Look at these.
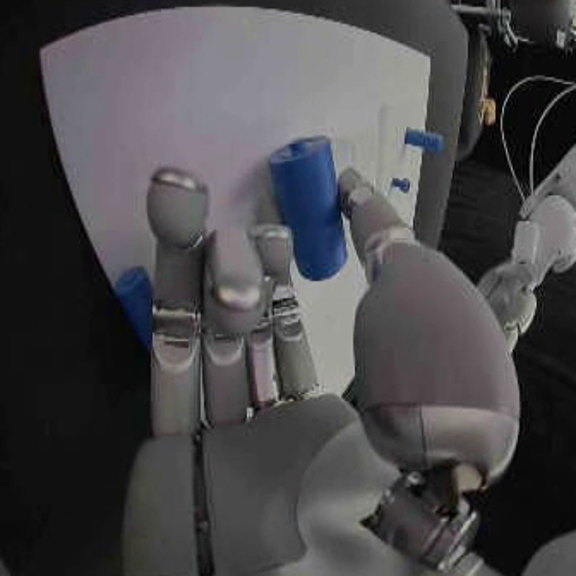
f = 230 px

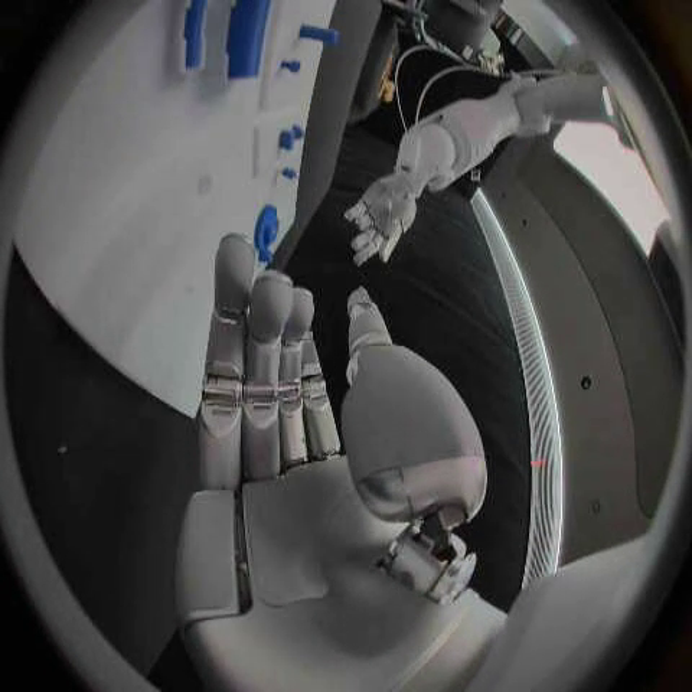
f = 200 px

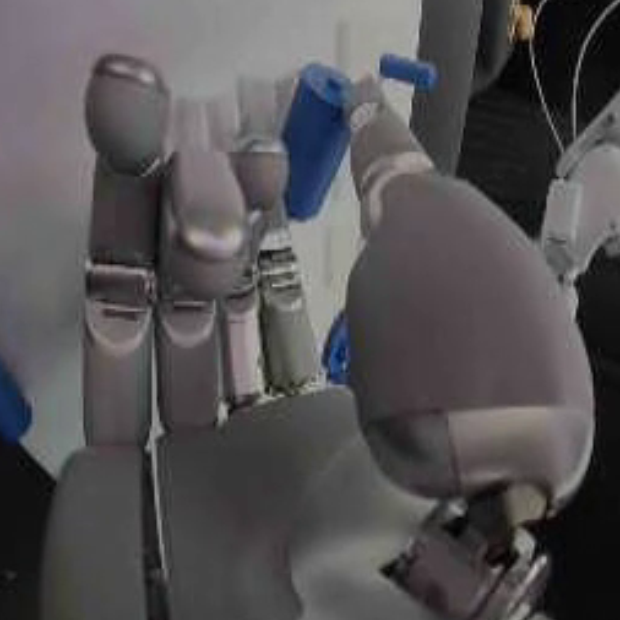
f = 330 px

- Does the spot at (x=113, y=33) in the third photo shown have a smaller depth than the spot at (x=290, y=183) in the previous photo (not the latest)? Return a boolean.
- True
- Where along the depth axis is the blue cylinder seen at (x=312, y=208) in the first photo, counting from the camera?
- Roughly 12.6 cm.
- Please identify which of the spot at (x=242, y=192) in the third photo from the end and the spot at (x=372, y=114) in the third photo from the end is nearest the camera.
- The spot at (x=242, y=192) in the third photo from the end.
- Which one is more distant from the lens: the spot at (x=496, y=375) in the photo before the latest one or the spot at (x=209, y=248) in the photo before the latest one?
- The spot at (x=496, y=375) in the photo before the latest one.
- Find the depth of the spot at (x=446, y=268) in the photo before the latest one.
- Roughly 134.9 cm.
